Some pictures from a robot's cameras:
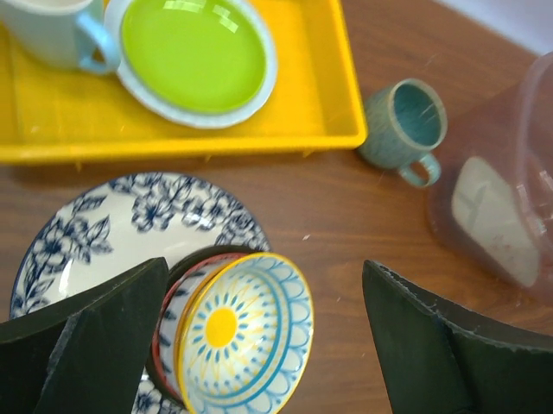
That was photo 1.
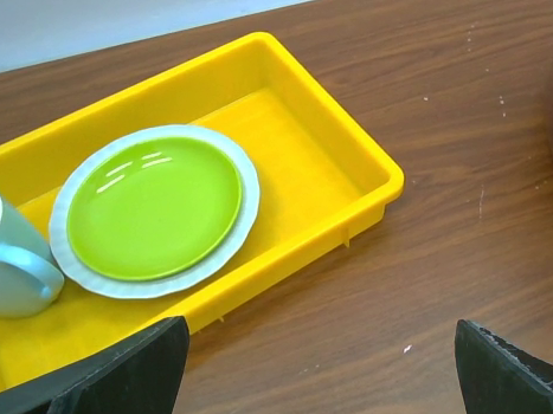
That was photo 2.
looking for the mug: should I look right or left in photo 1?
Right.
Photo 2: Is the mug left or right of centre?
Left.
